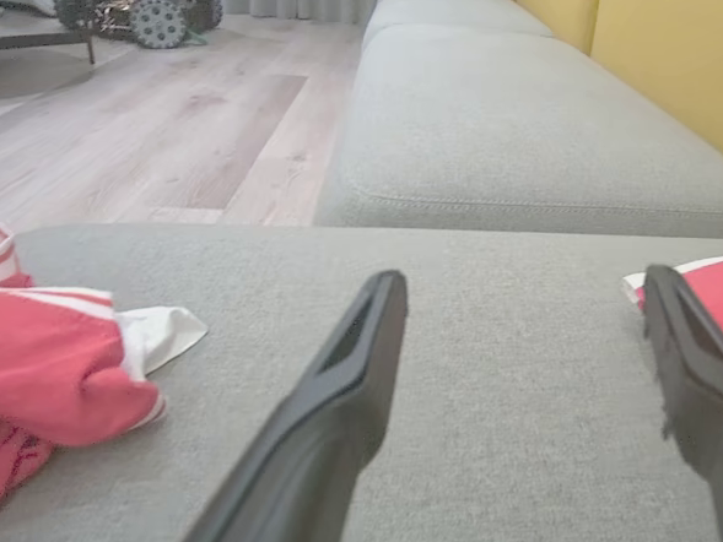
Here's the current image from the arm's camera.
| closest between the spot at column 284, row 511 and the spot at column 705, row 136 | the spot at column 284, row 511 |
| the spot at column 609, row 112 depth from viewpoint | 84.4 cm |
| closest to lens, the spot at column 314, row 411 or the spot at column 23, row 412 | the spot at column 314, row 411 |
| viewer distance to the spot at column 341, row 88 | 230.3 cm |
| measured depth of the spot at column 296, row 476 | 7.1 cm |
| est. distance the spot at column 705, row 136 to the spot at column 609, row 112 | 19.3 cm |
